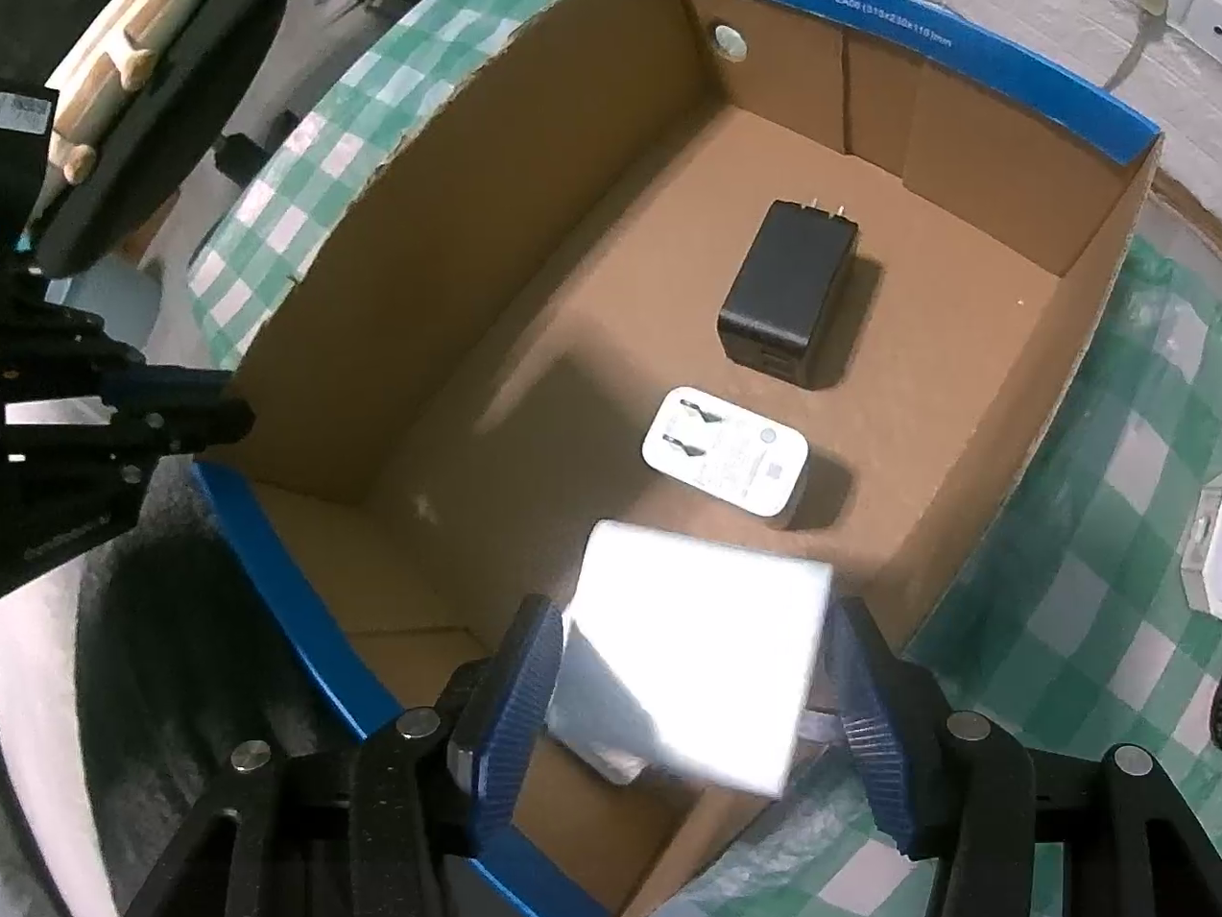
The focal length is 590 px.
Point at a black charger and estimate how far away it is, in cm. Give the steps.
Pixel: (788, 293)
Endpoints: (737, 272), (835, 306)
Size in the image = sqrt((835 - 737)**2 + (306 - 272)**2) = 104 px
Physical size ~ 4.0 cm
Distance from the camera = focal length * physical size / size in the image = 590 * 4.0 / 104 = 22.7 cm
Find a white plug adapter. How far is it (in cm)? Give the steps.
Pixel: (726, 456)
Endpoints: (652, 421), (800, 483)
Size in the image = sqrt((800 - 652)**2 + (483 - 421)**2) = 160 px
Physical size ~ 5.2 cm
Distance from the camera = focal length * physical size / size in the image = 590 * 5.2 / 160 = 19.2 cm
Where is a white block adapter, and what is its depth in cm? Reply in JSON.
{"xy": [692, 653], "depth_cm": 9.8}
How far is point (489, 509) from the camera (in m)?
0.262
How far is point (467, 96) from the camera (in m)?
0.185
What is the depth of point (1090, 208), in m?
0.180
